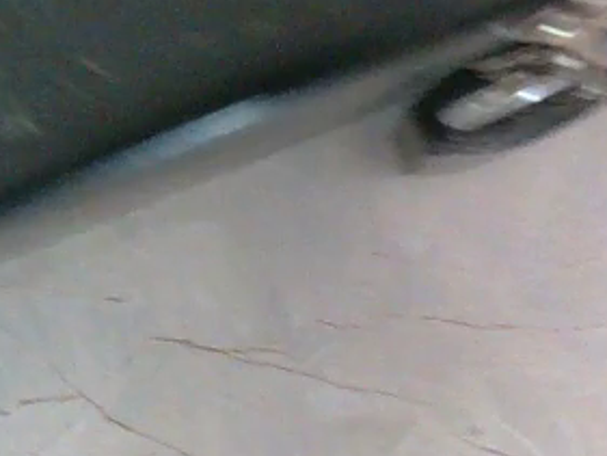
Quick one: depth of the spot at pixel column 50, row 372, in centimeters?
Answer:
14.8 cm
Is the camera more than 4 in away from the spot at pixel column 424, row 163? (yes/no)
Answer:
Yes
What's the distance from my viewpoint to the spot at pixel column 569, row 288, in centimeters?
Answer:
14.8 cm
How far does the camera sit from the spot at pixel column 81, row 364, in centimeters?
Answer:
14.8 cm
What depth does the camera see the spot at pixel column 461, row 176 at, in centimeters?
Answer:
14.7 cm
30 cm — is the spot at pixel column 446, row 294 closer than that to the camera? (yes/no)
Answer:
Yes
